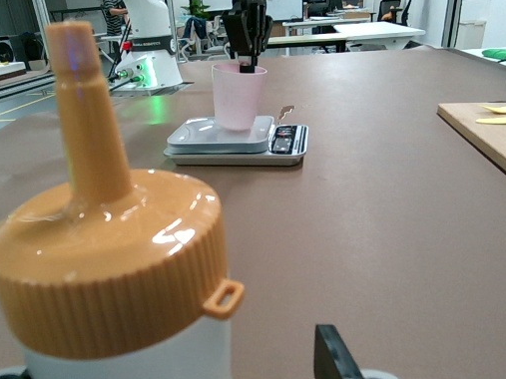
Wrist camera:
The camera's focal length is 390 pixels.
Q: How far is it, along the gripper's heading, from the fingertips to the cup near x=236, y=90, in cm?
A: ~39.4 centimetres
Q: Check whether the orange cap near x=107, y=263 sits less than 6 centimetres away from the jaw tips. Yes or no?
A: No
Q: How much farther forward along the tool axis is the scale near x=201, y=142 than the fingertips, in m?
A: ~0.383 metres
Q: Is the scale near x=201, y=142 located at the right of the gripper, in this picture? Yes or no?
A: No
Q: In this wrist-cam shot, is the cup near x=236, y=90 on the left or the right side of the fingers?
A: Right
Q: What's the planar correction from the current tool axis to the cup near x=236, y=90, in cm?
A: Right: 2.2 centimetres, up: 15.6 centimetres
